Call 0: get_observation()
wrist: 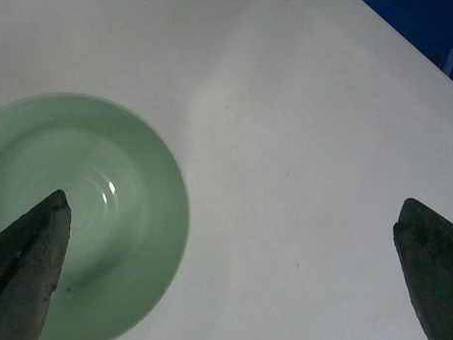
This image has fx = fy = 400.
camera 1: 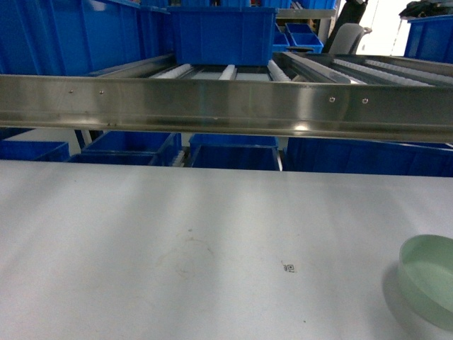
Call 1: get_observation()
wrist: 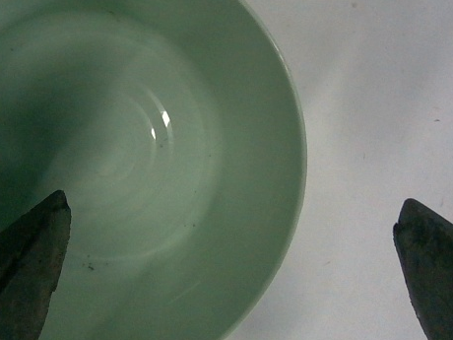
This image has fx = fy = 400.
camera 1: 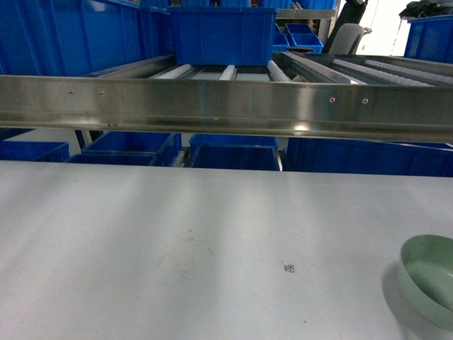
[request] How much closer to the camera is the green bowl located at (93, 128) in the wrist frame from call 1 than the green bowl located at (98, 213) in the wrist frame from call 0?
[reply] 8.4cm
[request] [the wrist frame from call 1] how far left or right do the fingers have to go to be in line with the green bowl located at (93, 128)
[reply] Left 4.7cm
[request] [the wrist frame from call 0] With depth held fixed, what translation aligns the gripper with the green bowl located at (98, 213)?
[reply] Left 6.7cm / down 9.0cm
